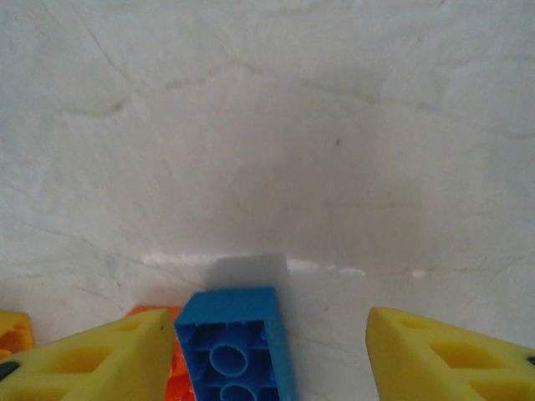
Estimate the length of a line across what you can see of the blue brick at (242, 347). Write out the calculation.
True size ≈ 3.6 cm
Edge pixels: (185, 358), (286, 339)
Size in pixels = √((286 − 185)² + (358 − 339)²) = 103 px
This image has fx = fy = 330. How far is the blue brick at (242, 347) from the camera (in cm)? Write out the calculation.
Depth = focal length × true size ÷ size in pixels = 330 × 3.6 ÷ 103 = 11.5 cm
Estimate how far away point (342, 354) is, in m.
0.13
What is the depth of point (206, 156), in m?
0.11
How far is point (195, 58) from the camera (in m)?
0.10
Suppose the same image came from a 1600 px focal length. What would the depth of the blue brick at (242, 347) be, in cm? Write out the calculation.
Depth = focal length × true size ÷ size in pixels = 1600 × 3.6 ÷ 103 = 55.9 cm
